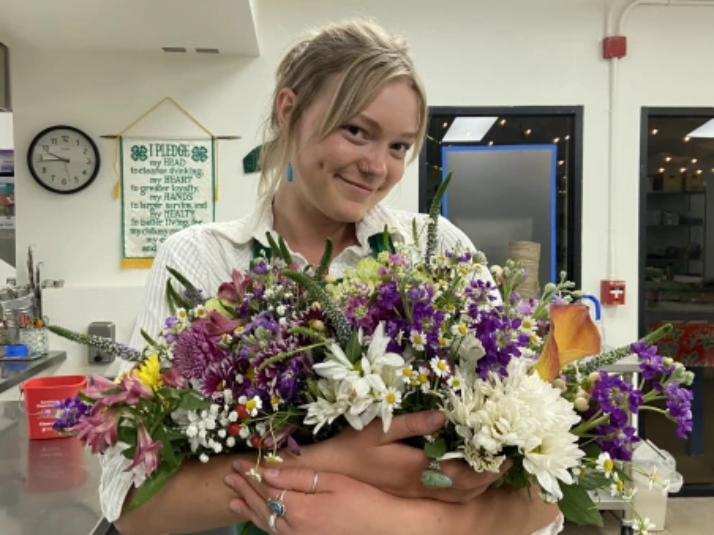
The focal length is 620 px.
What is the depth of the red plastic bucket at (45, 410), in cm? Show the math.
Edges: (20, 385), (85, 385)
Real size ≈ 18.6 cm
Apparent size = 85 - 20 = 65 px
Depth = focal length × real size / apparent size = 620 × 18.6 / 65 = 177.4 cm
